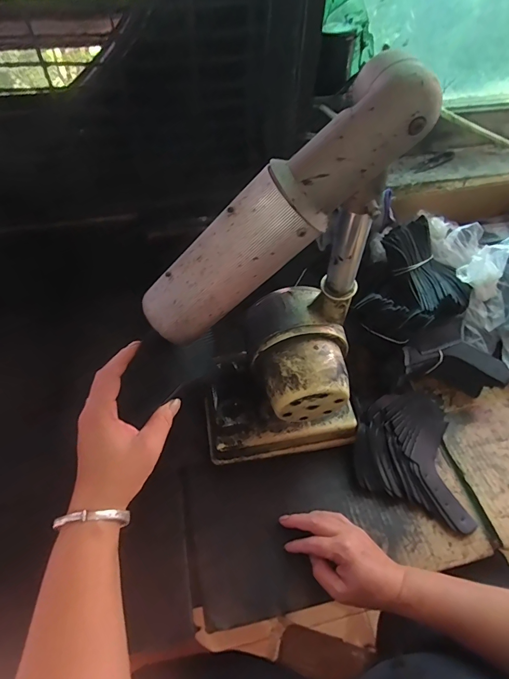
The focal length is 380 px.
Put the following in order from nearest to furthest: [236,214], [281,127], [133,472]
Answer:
[236,214], [133,472], [281,127]

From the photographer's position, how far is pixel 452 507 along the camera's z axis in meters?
0.510

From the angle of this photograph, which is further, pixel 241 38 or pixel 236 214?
pixel 241 38

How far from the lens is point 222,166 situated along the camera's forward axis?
1.837 feet

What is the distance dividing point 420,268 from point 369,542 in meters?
0.412

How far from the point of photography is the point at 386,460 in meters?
0.537

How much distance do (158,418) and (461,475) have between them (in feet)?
1.472

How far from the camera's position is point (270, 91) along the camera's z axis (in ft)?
1.596

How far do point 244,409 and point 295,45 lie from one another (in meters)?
0.459

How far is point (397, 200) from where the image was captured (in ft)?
2.112

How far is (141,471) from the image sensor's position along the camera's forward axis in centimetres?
32.2

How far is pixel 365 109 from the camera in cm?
23.7

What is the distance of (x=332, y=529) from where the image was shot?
46.0cm

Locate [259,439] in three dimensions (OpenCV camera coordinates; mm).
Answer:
(7, 137, 520)

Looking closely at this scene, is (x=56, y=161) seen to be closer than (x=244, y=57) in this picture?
No

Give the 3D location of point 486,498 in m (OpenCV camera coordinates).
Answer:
(0.317, 0.217, 0.517)

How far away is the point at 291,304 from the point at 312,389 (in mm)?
104

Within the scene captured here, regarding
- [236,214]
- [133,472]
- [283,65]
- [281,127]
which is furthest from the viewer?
[281,127]

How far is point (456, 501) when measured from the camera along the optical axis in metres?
0.517

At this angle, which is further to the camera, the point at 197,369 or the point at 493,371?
the point at 493,371

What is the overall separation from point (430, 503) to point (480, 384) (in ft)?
0.686

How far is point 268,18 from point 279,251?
32.6 cm

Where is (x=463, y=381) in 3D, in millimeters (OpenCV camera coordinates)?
(340, 69, 618)
